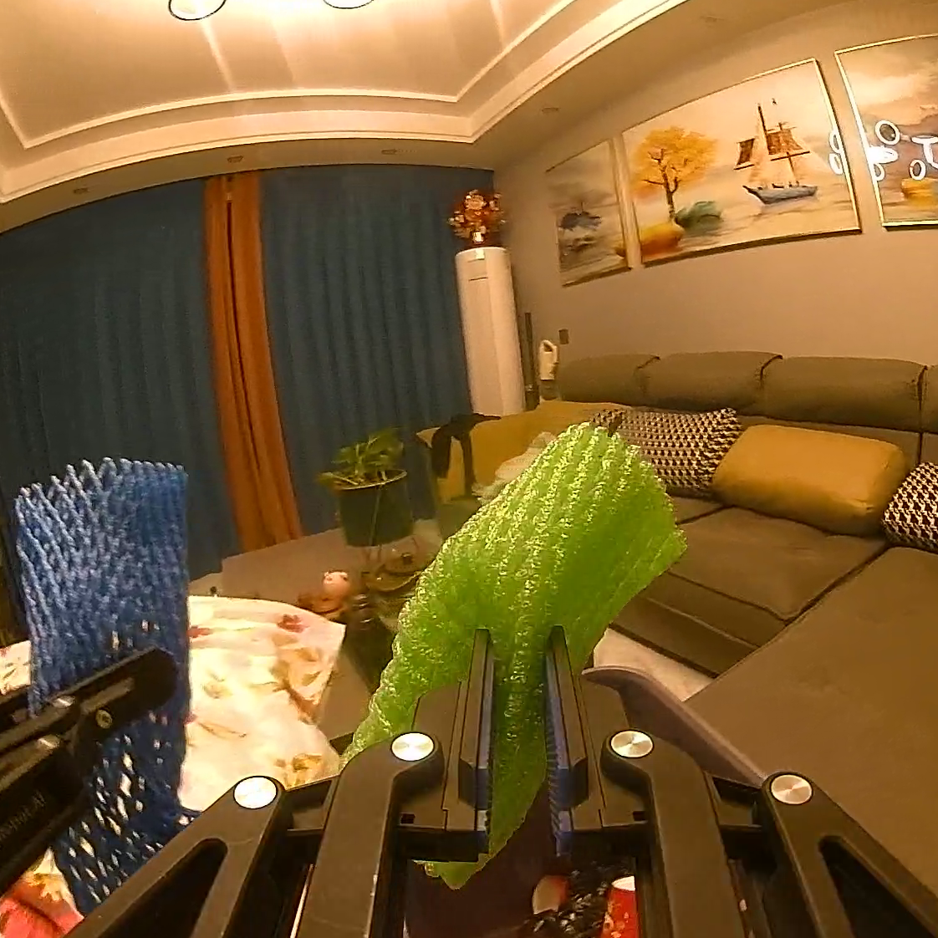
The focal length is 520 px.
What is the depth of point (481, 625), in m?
0.117
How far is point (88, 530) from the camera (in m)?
0.134
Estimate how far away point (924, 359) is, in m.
1.329
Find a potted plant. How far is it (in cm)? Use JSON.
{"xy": [369, 486], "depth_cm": 116.3}
